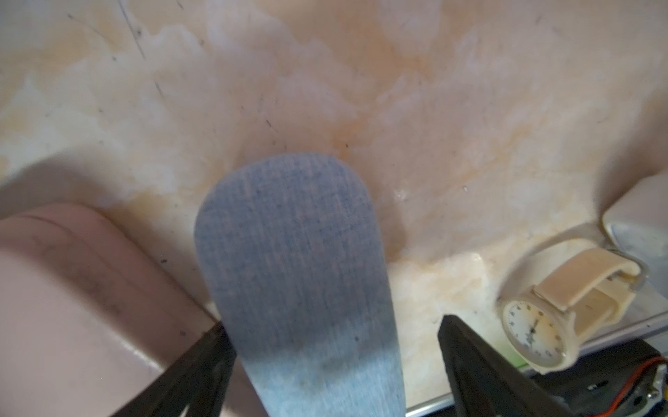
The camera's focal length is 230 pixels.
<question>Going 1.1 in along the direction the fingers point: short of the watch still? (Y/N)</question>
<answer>N.</answer>
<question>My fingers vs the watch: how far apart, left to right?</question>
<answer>4.0 in to the right.</answer>
